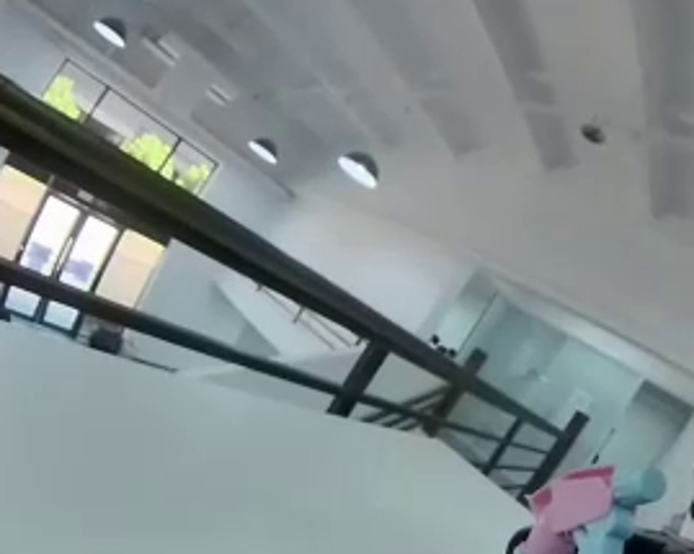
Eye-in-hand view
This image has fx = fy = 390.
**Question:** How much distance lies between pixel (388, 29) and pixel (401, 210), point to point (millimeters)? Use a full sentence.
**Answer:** The distance from pixel (388, 29) to pixel (401, 210) is 2703 millimeters.

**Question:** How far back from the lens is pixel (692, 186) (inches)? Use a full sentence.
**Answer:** Relative to the camera, pixel (692, 186) sits at a depth of 123.9 inches.

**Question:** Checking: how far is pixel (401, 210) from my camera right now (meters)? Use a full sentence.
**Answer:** Pixel (401, 210) sits 6.473 meters from the camera.

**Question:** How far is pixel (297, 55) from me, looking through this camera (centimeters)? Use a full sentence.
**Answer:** The depth of pixel (297, 55) is 601.4 centimeters.

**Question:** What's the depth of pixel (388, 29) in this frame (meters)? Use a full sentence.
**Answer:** The camera is separated from pixel (388, 29) by 4.588 meters.

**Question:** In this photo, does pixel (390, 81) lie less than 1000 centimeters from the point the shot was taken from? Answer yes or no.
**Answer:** yes

